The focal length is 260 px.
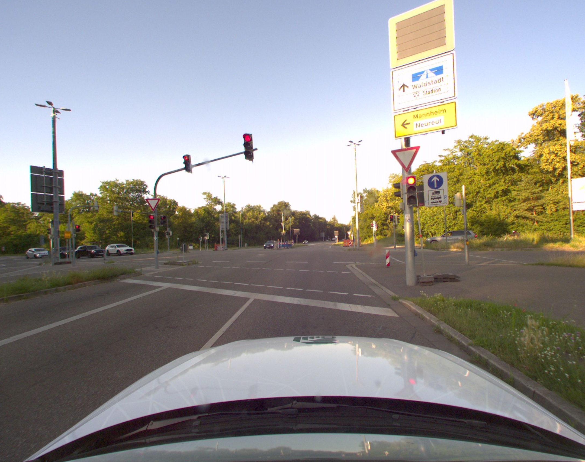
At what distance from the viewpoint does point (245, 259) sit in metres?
19.5

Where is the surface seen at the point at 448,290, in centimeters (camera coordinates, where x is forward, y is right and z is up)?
(647, 404, -152)

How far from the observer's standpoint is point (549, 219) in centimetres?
3251

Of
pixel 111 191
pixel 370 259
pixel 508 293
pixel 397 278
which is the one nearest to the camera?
pixel 508 293

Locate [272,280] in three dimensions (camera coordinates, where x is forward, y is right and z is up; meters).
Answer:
(9.37, -0.69, -1.75)

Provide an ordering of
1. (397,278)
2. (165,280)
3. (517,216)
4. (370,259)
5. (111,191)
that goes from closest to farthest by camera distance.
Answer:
(397,278) → (165,280) → (370,259) → (517,216) → (111,191)

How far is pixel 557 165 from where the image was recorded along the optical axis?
31.1m

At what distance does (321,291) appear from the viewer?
726 centimetres

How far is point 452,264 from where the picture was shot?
11614 millimetres

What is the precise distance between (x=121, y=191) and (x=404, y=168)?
80.2 meters

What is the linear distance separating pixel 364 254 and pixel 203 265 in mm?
11375

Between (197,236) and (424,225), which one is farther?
(197,236)

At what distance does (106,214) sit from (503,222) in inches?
3302

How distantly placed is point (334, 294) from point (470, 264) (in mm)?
8457

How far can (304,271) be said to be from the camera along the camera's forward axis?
1137cm

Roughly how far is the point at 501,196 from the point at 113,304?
52.5 metres

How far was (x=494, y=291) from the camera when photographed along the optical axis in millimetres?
5966

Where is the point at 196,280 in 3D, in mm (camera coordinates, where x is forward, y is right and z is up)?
(10090, -3546, -1854)

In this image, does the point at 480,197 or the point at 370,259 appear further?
the point at 480,197

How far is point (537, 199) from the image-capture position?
3477 centimetres

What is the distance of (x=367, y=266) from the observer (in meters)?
12.3

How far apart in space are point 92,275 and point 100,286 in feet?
3.97

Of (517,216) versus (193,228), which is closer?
(517,216)
